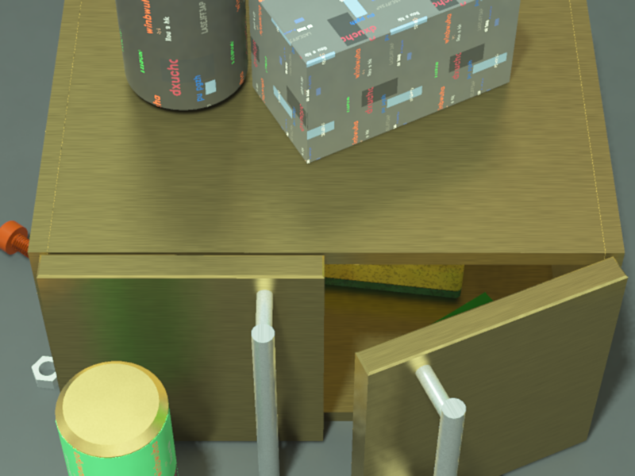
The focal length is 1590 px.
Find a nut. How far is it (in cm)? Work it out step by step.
Position in the image: (42, 367)
Edges: (41, 358), (47, 388)
Apparent size = √((47 - 41)² + (388 - 358)²) = 31 px
True size ≈ 1.8 cm
Distance = focal length × true size / apparent size = 1590 × 1.8 / 31 = 92.3 cm
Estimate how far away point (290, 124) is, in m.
0.808
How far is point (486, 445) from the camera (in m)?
0.834
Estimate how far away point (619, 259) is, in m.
0.776
